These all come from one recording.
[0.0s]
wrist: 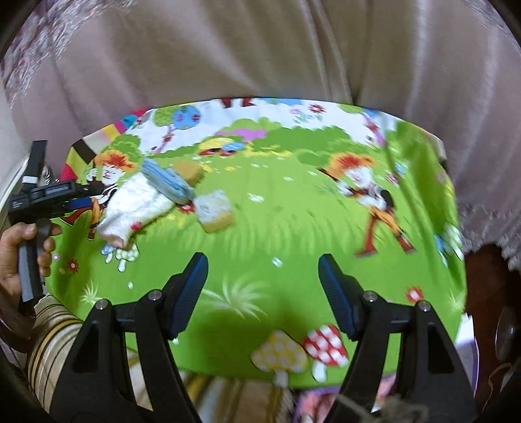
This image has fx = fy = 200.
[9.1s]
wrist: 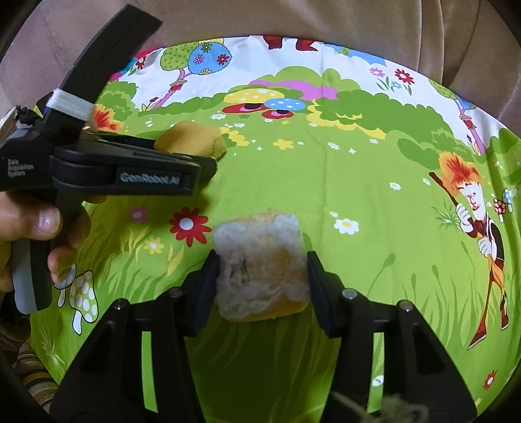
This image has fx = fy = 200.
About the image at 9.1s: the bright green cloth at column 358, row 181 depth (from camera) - 0.172 m
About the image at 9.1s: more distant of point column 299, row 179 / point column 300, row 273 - point column 299, row 179
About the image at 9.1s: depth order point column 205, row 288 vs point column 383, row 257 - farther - point column 383, row 257
